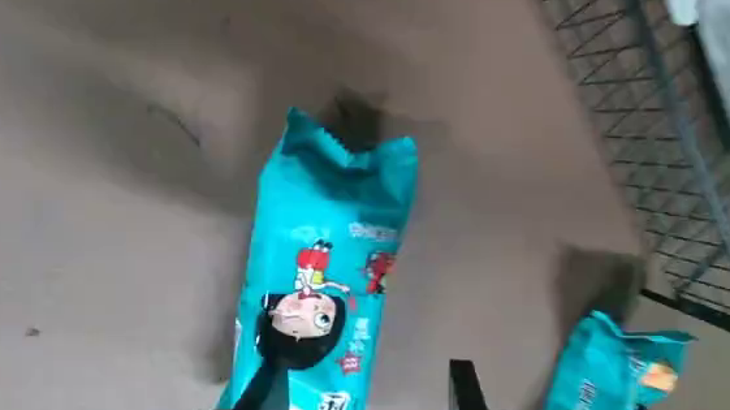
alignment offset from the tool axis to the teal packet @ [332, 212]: Left 1.3 cm; up 5.0 cm.
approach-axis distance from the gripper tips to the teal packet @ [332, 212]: 1.4 cm.
